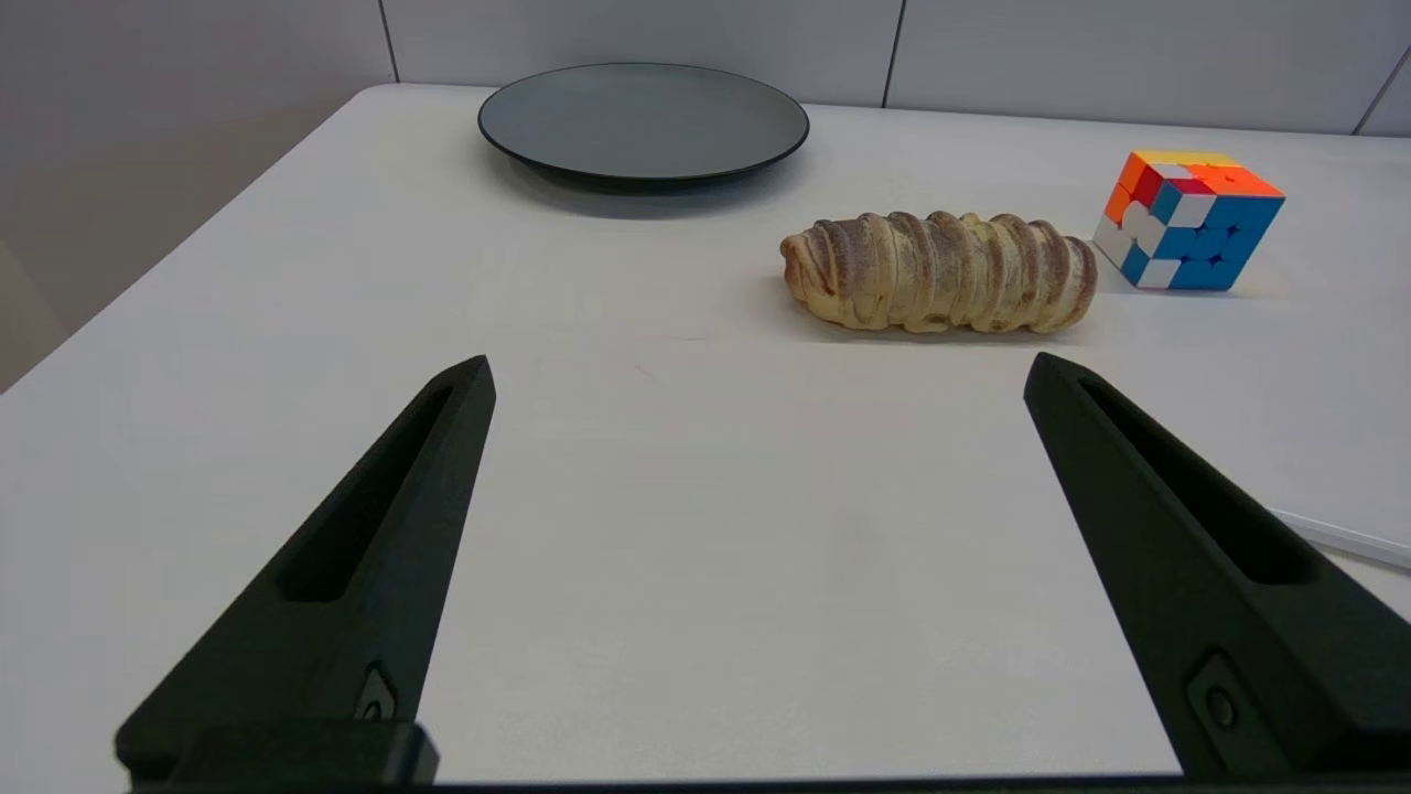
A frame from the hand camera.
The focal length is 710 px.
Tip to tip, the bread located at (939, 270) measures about 14.5 cm.
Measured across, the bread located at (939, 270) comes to 5.7 cm.
